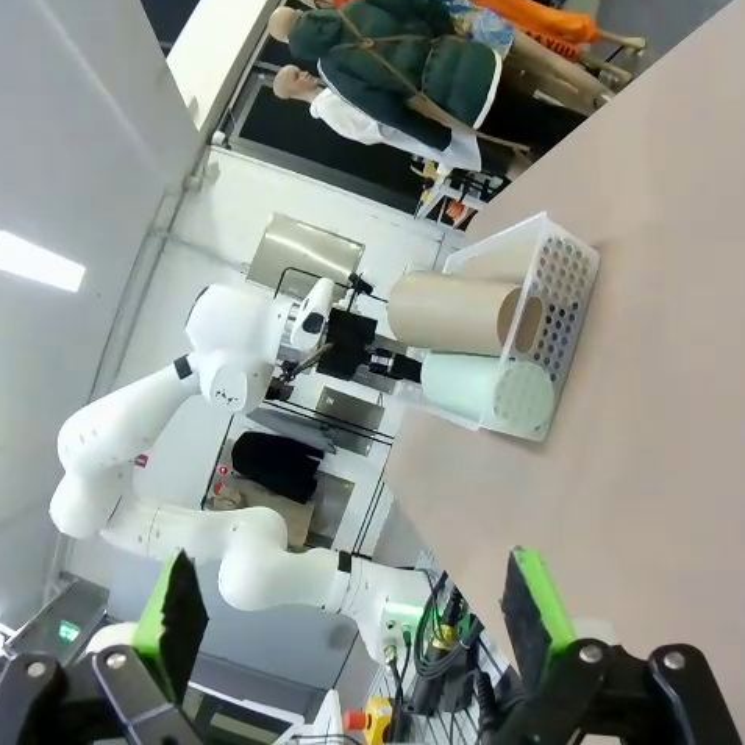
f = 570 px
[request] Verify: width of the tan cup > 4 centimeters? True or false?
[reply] true
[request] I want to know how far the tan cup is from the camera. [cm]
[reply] 52.7
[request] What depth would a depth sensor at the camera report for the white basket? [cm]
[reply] 47.4
